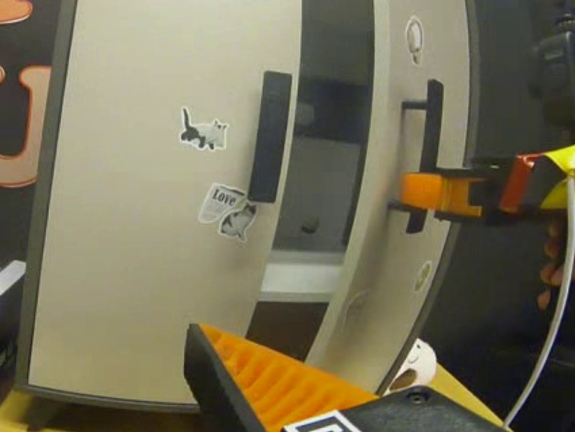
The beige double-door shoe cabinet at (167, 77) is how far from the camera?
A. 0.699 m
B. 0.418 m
B. 0.418 m

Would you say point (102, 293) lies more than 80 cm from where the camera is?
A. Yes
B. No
B. No

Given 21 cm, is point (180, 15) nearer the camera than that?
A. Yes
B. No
B. No

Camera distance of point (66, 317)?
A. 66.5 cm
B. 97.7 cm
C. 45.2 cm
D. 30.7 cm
C. 45.2 cm

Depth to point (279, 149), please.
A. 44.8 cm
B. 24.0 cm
A. 44.8 cm

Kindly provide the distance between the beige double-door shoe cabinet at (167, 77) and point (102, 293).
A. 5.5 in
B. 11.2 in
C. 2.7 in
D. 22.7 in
B. 11.2 in

